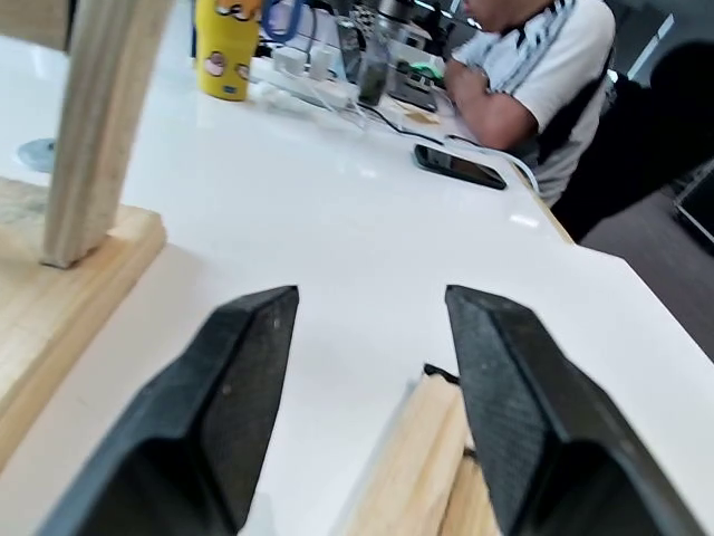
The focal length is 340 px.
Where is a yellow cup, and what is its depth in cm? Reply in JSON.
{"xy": [227, 22], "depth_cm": 44.8}
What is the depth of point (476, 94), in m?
0.81
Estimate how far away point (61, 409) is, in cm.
15.5
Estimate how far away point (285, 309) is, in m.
0.09
